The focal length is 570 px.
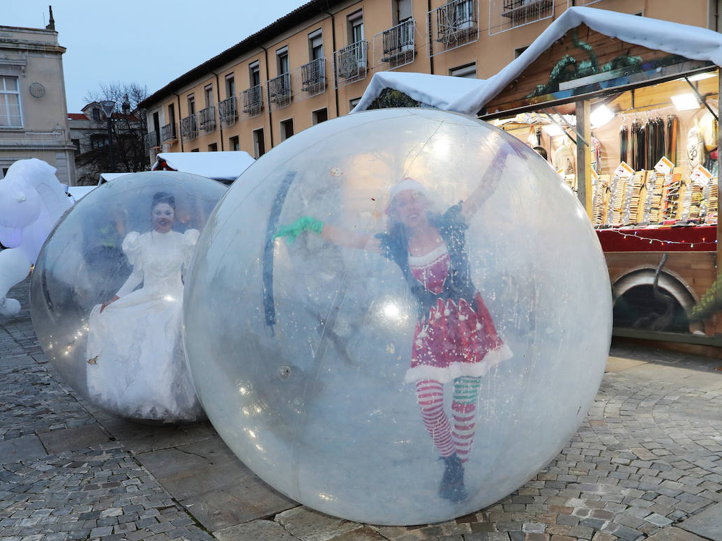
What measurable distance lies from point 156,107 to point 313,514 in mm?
39242

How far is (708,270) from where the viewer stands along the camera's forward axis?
5332 millimetres

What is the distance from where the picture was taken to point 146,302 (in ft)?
11.8

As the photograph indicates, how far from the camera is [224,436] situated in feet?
8.46

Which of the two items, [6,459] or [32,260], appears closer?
[6,459]

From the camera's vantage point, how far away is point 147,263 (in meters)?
3.63

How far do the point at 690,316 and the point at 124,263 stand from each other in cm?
506

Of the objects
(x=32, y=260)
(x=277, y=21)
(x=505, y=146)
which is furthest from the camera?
(x=277, y=21)

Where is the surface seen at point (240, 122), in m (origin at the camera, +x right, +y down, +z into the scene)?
(-5.98, -7.34, 28.00)

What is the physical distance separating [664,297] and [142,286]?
4.87 metres

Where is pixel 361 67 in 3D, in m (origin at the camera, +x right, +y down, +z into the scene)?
(0.02, -7.19, 20.09)

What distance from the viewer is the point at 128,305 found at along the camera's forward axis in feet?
11.8

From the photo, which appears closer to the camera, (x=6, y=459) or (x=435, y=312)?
(x=435, y=312)

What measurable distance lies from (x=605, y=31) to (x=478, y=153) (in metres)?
4.25

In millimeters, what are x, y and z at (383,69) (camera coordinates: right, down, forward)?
(759, -6898, 19427)

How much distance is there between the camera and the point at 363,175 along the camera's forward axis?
7.32 feet

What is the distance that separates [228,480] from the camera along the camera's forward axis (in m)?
3.27

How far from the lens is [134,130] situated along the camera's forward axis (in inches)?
1835

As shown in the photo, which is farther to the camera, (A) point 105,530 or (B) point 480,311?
(A) point 105,530

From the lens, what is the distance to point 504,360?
213 centimetres

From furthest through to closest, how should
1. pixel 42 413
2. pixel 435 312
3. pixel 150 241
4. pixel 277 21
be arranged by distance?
pixel 277 21
pixel 42 413
pixel 150 241
pixel 435 312

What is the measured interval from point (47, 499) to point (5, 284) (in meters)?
7.57

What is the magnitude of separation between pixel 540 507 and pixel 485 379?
1.14 m
